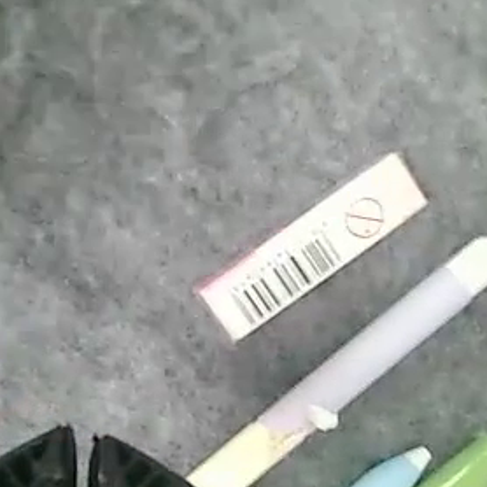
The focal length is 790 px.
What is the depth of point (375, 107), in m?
0.205
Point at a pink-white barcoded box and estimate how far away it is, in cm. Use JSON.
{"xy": [314, 247], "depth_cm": 19.5}
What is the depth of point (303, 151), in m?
0.205
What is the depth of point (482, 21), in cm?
20.5
